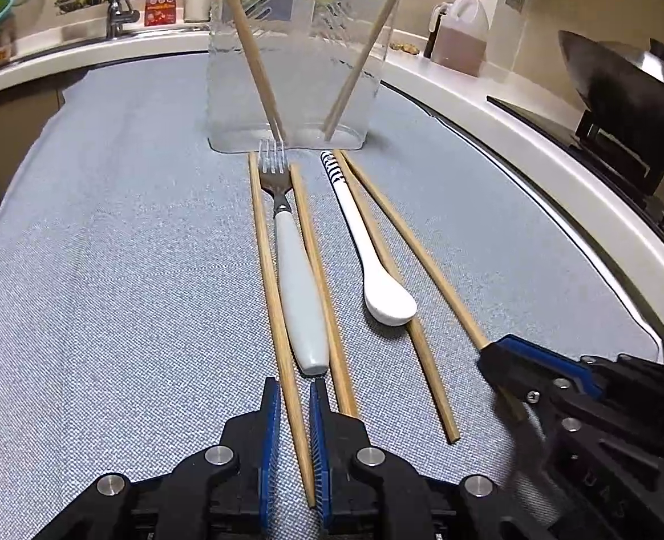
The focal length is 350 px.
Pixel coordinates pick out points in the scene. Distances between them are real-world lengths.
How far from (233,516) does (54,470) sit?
0.279 ft

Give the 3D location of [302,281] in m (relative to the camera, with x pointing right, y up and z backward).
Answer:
(-0.014, -0.005, -0.160)

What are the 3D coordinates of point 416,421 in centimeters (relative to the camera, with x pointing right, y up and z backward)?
(3.5, -6.0, -12.9)

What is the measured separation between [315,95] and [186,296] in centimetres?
20.2

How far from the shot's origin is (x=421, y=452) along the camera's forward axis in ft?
0.390

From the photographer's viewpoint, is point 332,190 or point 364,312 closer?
point 364,312

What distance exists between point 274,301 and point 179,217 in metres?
0.087

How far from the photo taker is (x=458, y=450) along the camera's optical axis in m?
0.122

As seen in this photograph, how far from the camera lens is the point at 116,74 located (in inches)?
17.77

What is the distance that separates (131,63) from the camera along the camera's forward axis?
0.521 meters

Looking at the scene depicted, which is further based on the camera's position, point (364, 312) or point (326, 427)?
point (364, 312)

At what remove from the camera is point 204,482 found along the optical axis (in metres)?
0.058

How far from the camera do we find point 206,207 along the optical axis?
8.02 inches

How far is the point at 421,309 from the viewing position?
177 millimetres

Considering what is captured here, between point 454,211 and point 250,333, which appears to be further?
point 454,211

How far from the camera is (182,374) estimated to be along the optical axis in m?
0.123

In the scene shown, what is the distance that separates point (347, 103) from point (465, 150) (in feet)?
0.557

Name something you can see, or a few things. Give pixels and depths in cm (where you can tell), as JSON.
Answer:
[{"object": "clear container", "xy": [295, 71]}, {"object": "white spoon", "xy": [381, 277], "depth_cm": 17.4}, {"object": "desk", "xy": [96, 271], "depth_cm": 14.9}, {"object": "white-handled fork", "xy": [295, 282], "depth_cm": 15.9}]
